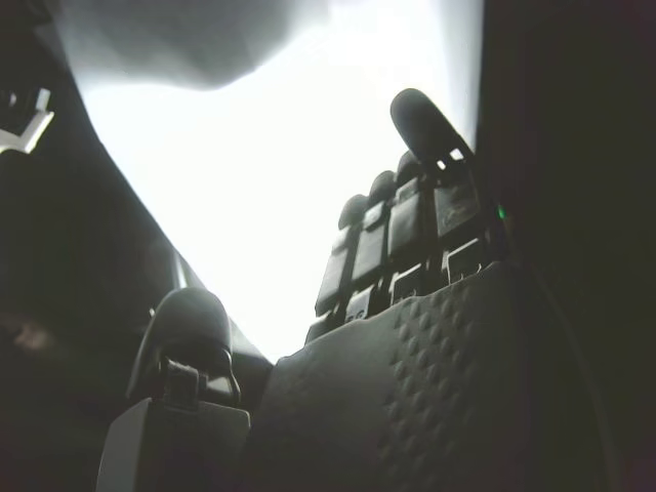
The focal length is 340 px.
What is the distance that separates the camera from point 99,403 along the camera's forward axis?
0.848 m

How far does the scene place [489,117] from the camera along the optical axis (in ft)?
1.127

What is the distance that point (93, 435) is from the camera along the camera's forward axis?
845 millimetres
